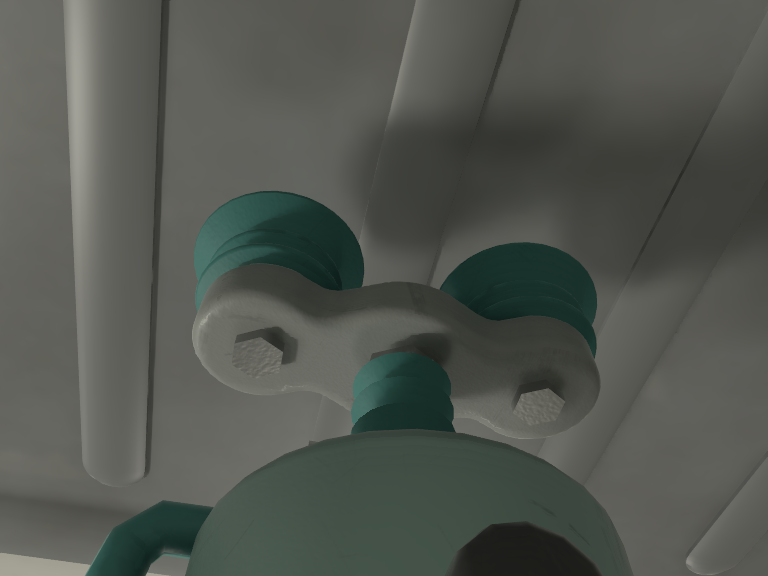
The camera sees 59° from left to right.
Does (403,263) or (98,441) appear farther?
(98,441)

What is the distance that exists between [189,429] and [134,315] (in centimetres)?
4.3

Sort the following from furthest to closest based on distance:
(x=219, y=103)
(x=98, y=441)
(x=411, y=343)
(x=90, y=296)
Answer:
(x=98, y=441) > (x=90, y=296) > (x=219, y=103) > (x=411, y=343)

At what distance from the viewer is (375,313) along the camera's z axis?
107 millimetres

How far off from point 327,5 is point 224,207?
0.043m

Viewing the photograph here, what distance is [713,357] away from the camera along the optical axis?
175 mm

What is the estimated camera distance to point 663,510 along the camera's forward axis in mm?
210

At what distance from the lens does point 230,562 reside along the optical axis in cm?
6.2

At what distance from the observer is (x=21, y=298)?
16.6cm

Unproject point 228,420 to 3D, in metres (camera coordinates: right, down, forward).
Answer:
(-0.044, 0.037, 0.190)

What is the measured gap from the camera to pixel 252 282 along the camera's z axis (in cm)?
10.6

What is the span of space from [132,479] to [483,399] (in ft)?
0.429

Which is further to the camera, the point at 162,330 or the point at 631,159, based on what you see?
the point at 162,330

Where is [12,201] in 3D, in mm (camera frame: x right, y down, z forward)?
(-84, -19, 151)

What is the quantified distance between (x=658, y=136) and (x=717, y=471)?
0.368 ft

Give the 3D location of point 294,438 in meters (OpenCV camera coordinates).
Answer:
(-0.026, 0.043, 0.193)

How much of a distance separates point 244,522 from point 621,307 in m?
0.123

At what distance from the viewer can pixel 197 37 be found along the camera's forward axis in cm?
13.1

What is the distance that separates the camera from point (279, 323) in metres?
0.107

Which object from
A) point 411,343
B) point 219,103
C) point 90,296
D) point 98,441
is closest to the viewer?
point 411,343

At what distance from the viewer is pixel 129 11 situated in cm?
12.6

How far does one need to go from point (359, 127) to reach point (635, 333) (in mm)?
86

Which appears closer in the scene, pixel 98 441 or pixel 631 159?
pixel 631 159
